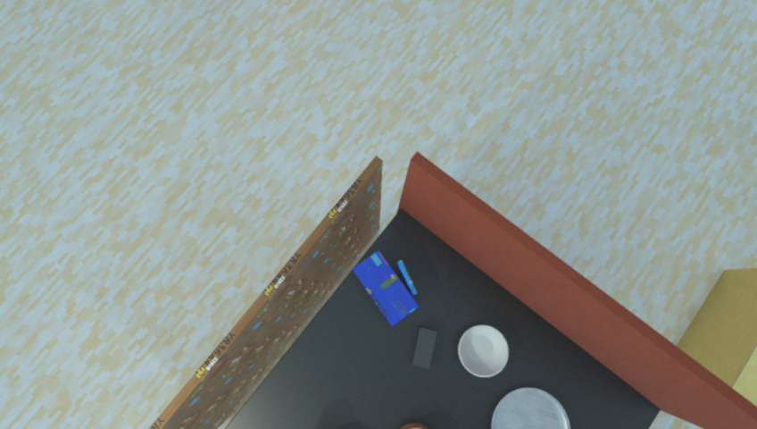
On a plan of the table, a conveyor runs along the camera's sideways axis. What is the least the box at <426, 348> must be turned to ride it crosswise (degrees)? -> 13
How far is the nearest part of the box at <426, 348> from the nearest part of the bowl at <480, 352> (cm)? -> 6.1
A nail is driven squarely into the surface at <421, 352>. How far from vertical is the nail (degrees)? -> 0
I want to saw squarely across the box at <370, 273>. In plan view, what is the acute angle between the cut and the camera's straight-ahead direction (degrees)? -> 54
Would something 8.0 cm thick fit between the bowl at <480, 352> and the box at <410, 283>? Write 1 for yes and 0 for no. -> 1
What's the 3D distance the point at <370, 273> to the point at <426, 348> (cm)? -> 24.4
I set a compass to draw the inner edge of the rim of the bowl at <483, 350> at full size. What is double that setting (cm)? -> 12.2
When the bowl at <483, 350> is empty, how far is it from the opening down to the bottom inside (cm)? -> 3.4
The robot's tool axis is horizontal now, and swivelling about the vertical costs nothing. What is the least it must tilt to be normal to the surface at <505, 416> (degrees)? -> 90
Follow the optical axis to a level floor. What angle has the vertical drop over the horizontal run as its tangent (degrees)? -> 79
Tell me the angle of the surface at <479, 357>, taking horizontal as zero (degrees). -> 0
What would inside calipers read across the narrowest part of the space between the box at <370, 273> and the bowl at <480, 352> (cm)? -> 13.9
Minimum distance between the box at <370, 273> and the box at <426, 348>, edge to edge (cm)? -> 4.7
